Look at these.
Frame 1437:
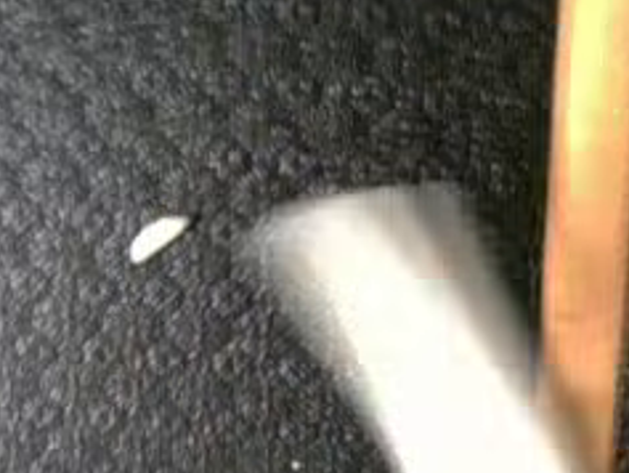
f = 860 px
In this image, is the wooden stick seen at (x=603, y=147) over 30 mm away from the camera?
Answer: Yes.
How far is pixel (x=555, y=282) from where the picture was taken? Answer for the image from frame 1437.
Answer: Around 74 mm.
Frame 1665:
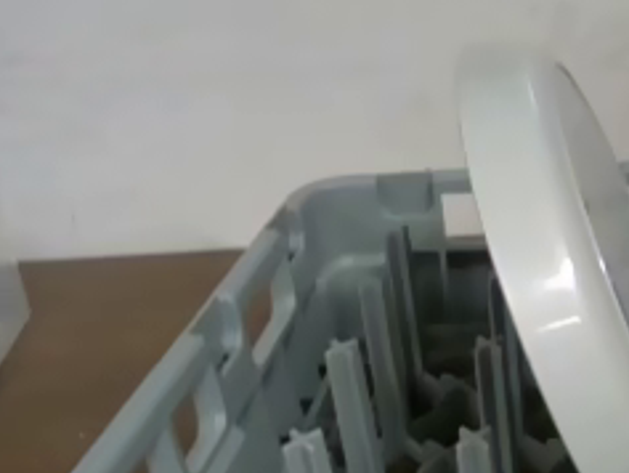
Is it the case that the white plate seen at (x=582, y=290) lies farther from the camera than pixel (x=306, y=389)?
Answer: No.
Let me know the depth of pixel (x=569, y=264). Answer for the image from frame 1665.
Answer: Around 205 mm.
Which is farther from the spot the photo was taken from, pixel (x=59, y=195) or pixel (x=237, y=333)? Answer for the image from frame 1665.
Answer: Pixel (x=59, y=195).
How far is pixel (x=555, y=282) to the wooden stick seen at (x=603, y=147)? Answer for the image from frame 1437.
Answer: Around 12 mm.
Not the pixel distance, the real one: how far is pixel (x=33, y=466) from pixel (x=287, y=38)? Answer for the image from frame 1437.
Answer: Around 51 mm.
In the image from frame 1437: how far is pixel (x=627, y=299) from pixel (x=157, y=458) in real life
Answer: Around 50 mm.
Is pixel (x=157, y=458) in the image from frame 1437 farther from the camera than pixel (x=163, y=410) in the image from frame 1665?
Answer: No.
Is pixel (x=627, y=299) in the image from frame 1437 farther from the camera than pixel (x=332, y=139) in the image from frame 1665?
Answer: No.
